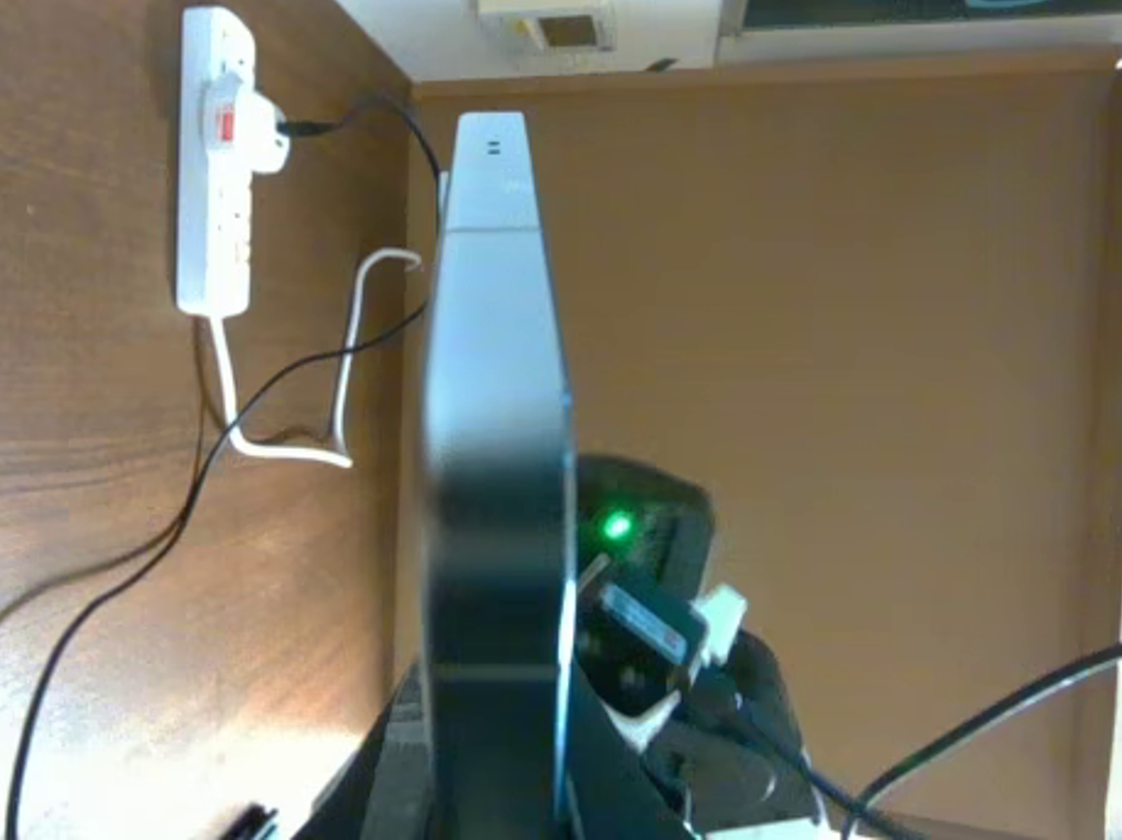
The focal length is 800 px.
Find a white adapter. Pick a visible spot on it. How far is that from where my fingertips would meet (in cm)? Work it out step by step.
Where the fingertips would meet: at (493, 681), depth ≈ 9.5 cm
White adapter: at (231, 140), depth ≈ 51.4 cm
Ahead = object depth - fingertip depth = 51.4 - 9.5 = 41.9 cm
Right of the fingertips ≈ -17.4 cm
Down from the fingertips ≈ -20.2 cm
Total distance = sqrt(ahead^2 + right^2 + down^2) = sqrt(41.9^2 + (-17.4)^2 + (-20.2)^2) = 49.7 cm
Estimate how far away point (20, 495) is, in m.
0.42
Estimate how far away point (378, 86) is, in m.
0.88
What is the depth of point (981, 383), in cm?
84.0
